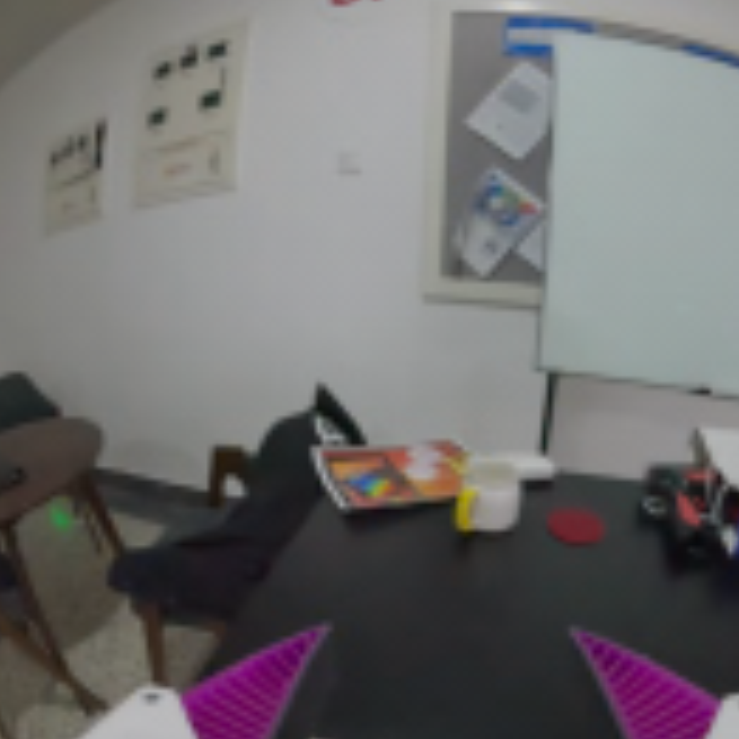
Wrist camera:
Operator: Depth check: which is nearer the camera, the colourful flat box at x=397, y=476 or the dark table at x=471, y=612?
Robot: The dark table
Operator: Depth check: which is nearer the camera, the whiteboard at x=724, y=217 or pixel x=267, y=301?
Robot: The whiteboard at x=724, y=217
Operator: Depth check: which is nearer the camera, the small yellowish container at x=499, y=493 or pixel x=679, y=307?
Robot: The small yellowish container at x=499, y=493
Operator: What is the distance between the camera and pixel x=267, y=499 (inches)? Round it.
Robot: 38 inches
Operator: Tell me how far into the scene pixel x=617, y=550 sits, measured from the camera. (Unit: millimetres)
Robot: 608 millimetres
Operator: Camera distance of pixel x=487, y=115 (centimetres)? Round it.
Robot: 136 centimetres
